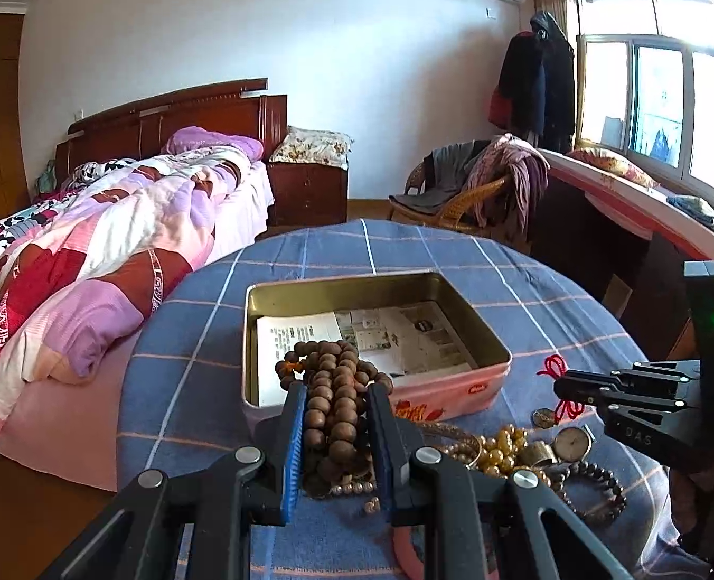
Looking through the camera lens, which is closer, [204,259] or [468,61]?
[204,259]

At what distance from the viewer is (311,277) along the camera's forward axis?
1.330 ft

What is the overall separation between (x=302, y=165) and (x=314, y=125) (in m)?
0.462

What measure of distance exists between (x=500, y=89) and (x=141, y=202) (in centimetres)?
226.6

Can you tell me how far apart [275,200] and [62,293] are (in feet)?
5.940

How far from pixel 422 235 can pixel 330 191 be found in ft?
5.596

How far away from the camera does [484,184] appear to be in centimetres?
113.5

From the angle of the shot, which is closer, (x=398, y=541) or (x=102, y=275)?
(x=398, y=541)

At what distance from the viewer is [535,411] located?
0.773 feet

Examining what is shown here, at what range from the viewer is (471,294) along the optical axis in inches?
15.41

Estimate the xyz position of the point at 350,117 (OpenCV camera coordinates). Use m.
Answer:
(-0.031, -1.300, 2.196)

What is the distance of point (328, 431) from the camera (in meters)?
0.098

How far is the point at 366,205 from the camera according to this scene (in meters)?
2.553

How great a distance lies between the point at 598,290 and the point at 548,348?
1657mm

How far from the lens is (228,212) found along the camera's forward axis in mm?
1141

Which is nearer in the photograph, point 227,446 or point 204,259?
point 227,446

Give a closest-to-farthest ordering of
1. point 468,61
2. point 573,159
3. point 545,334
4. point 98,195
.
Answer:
point 545,334 < point 98,195 < point 573,159 < point 468,61

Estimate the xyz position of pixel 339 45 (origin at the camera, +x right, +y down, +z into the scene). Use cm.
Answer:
(-9.2, -180.9, 189.2)

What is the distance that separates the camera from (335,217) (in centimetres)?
221.6

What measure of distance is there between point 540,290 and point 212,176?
1.148 metres

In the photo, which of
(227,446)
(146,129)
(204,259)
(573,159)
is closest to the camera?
(227,446)

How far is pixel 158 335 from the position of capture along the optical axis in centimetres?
27.9

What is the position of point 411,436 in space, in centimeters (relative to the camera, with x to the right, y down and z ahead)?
(1.6, 4.0, 8.2)
